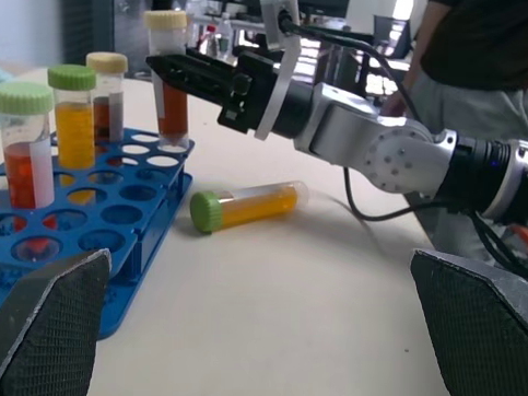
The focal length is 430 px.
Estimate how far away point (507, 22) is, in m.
0.917
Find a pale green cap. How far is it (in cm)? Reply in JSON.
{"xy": [204, 206], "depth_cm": 35.2}
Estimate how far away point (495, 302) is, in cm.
7.2
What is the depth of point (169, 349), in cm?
24.7
